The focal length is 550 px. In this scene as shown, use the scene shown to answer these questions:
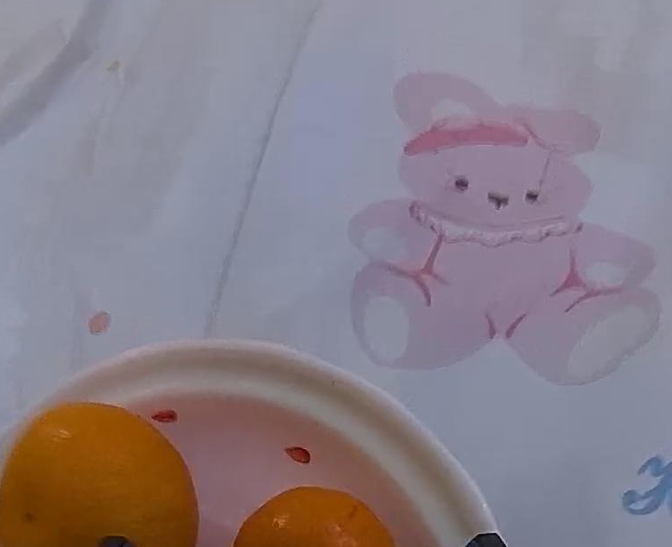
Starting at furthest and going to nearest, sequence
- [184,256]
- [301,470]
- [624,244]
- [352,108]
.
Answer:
[352,108] → [184,256] → [624,244] → [301,470]

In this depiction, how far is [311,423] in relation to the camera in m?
0.153

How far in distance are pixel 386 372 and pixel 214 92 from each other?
17.8 centimetres

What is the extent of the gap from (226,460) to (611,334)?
0.420 feet

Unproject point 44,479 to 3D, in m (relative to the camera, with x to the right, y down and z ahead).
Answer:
(-0.076, 0.050, 0.120)

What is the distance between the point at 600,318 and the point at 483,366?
1.70 inches

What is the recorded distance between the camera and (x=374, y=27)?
277 mm

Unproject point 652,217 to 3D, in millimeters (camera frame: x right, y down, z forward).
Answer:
(117, -27, 181)

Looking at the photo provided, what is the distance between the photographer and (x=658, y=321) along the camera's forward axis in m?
0.156

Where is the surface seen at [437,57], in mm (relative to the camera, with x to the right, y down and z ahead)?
(51, -110, 258)

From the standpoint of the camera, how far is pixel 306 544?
0.383 ft

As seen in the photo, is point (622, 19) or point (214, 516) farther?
point (622, 19)

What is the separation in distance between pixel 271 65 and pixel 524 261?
0.551ft

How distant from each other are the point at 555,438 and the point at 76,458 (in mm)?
132

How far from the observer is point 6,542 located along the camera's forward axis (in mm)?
116

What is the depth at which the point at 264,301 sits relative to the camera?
0.193 metres

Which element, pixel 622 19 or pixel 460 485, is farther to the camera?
pixel 622 19

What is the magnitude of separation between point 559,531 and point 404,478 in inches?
1.82

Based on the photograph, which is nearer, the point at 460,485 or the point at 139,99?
the point at 460,485

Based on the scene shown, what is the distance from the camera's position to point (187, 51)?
299 mm

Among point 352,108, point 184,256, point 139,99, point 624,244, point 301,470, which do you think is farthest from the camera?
point 139,99

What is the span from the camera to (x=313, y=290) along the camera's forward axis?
0.192 meters

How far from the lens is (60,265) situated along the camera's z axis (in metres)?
0.222
